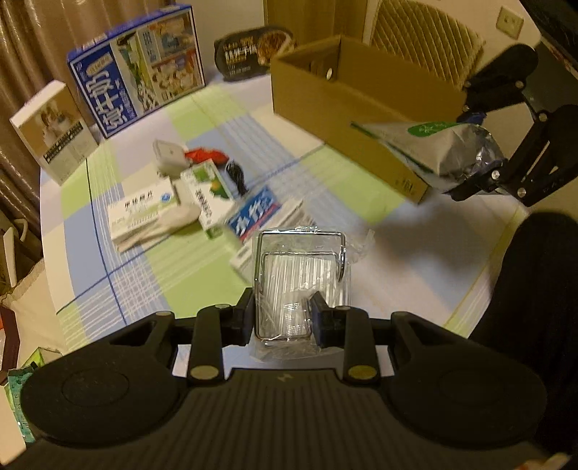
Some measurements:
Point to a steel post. can't see any steel post
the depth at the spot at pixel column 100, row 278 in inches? 13
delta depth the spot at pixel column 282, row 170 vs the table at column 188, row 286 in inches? 4
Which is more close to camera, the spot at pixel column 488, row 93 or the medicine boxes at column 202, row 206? spot at pixel column 488, row 93
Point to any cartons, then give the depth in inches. column 137, row 80, 17 inches
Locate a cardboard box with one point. column 347, row 109
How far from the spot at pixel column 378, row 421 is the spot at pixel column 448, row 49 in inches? 37
